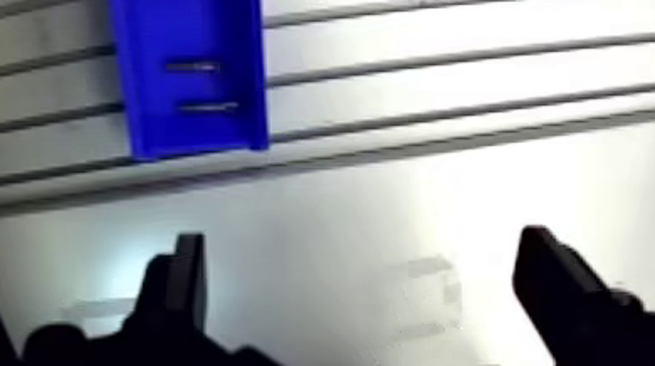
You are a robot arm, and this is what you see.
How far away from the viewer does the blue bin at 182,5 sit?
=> The depth of the blue bin at 182,5 is 48.0 centimetres.
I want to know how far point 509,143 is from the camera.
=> Point 509,143 lies at roughly 56.5 centimetres from the camera.
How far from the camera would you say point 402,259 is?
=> The z-distance from the camera to point 402,259 is 60.1 centimetres.
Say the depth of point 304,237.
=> From the viewpoint of this photo, point 304,237 is 57.8 centimetres away.
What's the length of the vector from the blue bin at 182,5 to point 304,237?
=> Measured point to point, the blue bin at 182,5 and point 304,237 are 23.0 centimetres apart.
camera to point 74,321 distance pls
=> In camera coordinates, point 74,321 has a depth of 58.8 centimetres.
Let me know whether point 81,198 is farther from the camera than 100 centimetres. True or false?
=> False
